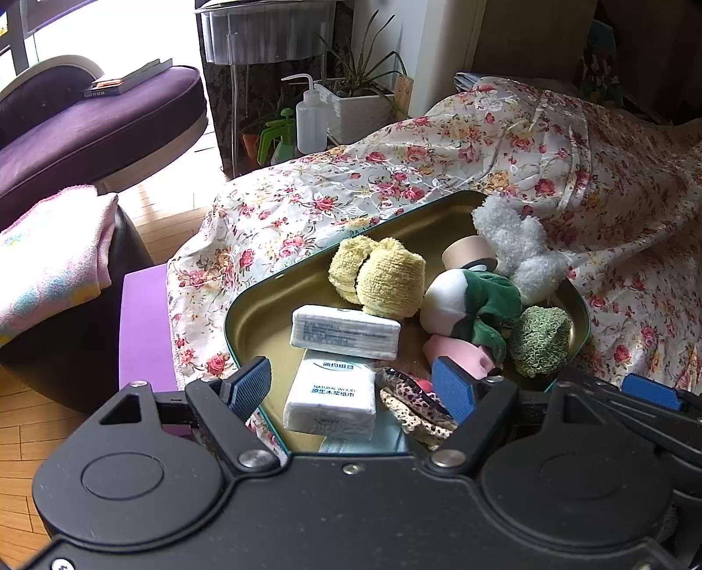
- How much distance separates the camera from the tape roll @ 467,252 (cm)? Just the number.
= 27.5
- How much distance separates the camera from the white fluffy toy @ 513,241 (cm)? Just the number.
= 28.9
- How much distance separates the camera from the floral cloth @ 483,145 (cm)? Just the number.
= 38.0
